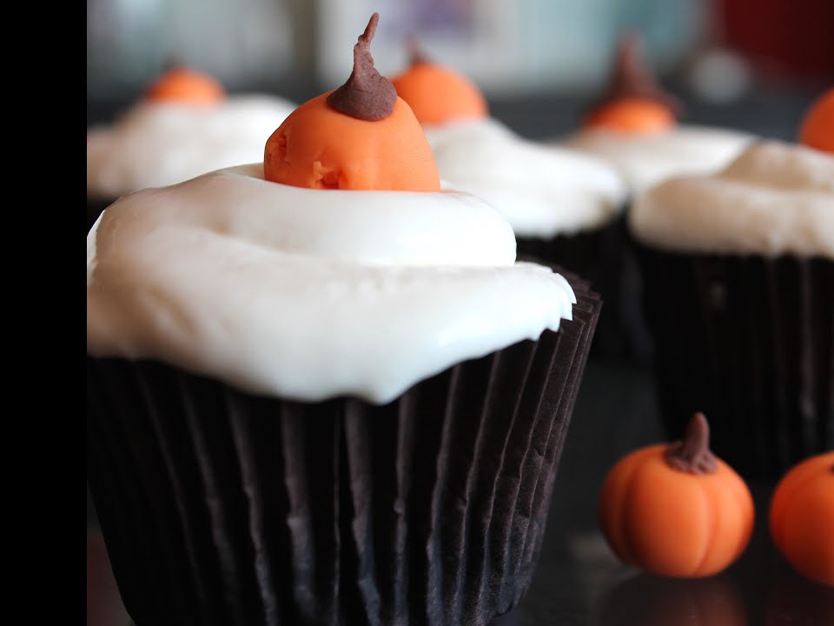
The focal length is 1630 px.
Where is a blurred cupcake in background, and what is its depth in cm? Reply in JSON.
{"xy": [833, 289], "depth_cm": 29.3}
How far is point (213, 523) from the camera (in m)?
0.23
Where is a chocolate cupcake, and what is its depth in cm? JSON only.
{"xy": [327, 383], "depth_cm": 21.1}
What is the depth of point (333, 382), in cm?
21.2
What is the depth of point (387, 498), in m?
0.23
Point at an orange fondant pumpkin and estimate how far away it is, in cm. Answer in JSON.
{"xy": [354, 136], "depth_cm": 22.7}
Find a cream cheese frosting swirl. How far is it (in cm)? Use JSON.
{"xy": [309, 284], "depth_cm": 21.3}
